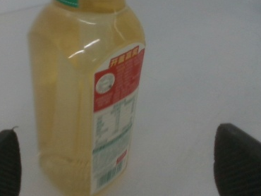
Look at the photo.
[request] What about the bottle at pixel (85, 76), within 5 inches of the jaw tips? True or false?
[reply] True.
